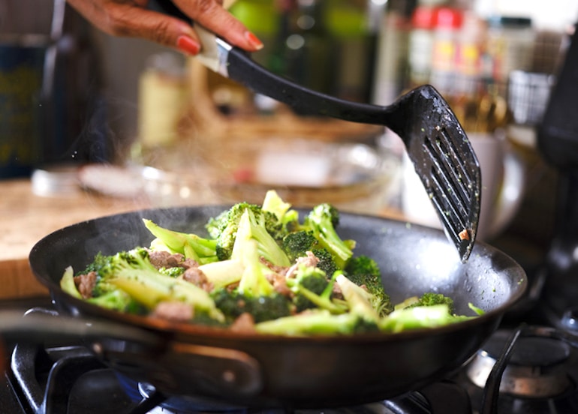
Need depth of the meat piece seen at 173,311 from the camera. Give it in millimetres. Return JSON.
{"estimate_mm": 489}
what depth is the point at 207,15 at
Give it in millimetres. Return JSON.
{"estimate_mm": 682}
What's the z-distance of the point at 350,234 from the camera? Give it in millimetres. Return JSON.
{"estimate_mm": 691}
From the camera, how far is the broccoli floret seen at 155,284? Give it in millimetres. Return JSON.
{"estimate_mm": 527}
